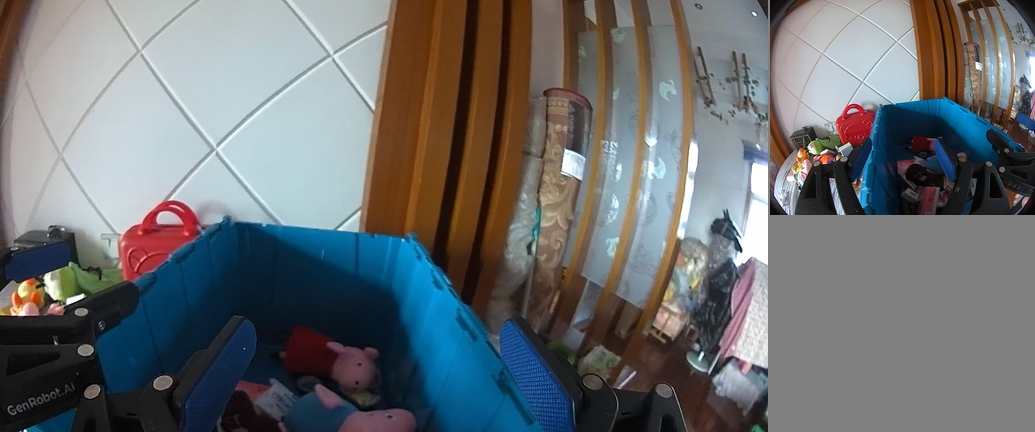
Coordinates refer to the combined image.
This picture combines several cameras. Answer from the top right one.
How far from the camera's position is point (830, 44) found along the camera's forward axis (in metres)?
0.484

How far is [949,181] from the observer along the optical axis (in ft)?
0.865

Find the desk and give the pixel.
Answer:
(792, 190)

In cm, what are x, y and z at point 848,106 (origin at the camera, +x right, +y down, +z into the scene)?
(-35.0, -3.5, 61.0)

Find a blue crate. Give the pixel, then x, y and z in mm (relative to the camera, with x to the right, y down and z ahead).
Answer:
(919,119), at (105, 45, 612)

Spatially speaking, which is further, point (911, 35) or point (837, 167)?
point (911, 35)

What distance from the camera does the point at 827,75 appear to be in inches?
22.16

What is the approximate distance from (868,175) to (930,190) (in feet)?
0.719

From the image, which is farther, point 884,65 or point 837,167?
point 884,65

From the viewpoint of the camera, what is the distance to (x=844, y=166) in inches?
2.56

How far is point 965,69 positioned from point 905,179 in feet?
3.520

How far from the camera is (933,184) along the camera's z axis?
0.267 meters

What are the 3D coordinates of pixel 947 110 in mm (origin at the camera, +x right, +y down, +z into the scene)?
(257, -6, 533)

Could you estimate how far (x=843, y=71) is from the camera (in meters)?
0.604

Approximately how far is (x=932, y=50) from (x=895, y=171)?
83.0 cm

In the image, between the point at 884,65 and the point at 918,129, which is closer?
the point at 918,129

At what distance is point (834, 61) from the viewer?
1.799 feet

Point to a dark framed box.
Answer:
(802,139)

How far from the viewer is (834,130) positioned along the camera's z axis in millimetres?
699

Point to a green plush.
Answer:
[814,145]

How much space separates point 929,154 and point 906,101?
18.92 inches
